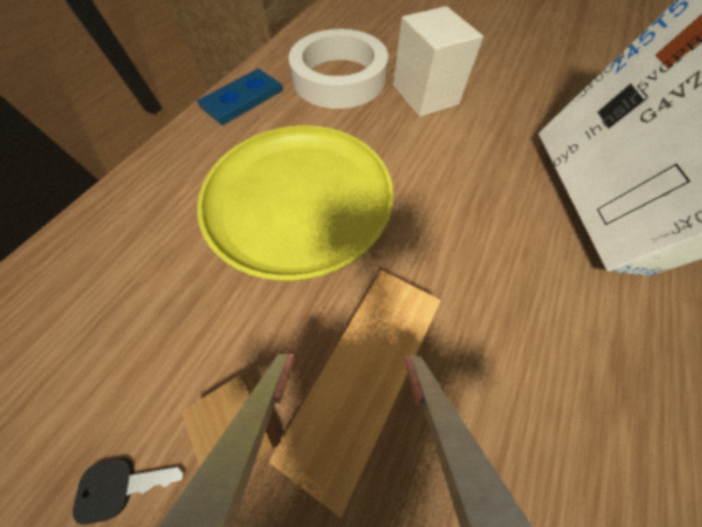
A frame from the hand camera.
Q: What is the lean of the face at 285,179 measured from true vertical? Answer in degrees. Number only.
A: 90
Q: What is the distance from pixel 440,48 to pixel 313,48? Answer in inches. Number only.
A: 6.0
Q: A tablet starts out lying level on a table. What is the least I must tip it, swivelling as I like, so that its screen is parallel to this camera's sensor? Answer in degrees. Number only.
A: 26
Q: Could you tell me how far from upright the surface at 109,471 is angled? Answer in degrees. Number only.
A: 90
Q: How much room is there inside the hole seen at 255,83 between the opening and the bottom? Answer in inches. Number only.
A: 0.3
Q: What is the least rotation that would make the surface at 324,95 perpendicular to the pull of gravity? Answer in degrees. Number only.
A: 90
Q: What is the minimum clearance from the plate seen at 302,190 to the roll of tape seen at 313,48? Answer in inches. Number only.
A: 1.9
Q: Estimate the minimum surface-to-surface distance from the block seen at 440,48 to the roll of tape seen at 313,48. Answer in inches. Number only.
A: 0.4
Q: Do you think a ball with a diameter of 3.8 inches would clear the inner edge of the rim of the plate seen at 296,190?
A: yes
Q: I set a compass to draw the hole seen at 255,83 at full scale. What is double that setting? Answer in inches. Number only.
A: 0.8
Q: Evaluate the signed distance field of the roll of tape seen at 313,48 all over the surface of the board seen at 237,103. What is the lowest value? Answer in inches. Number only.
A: 0.5
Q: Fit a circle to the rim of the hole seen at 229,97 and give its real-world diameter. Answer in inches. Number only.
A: 0.8
